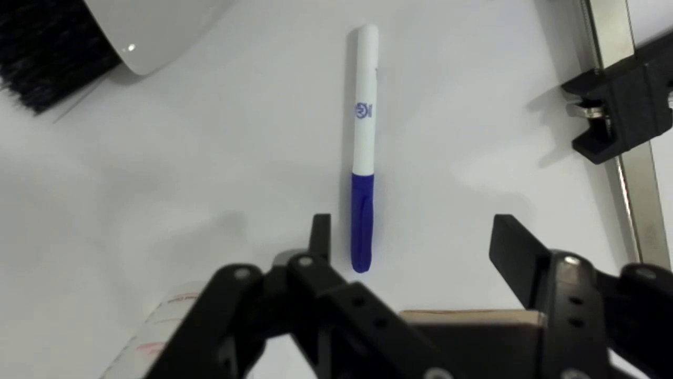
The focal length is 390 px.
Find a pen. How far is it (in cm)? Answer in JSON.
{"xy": [368, 33], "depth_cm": 18.6}
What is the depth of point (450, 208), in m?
0.23
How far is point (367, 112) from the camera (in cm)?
20.0
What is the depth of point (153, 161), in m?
0.21
